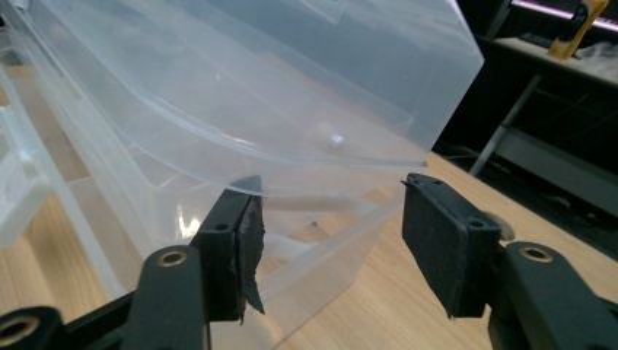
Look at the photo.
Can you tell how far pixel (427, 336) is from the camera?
23.8 centimeters.
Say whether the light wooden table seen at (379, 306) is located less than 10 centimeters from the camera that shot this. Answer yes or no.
no
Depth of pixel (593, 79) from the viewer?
The depth is 83.0 centimeters.
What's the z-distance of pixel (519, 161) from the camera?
I'd say 147.8 centimeters.
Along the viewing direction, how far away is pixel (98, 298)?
Close to 20.9 centimeters.
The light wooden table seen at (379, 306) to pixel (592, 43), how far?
Approximately 150.6 centimeters.
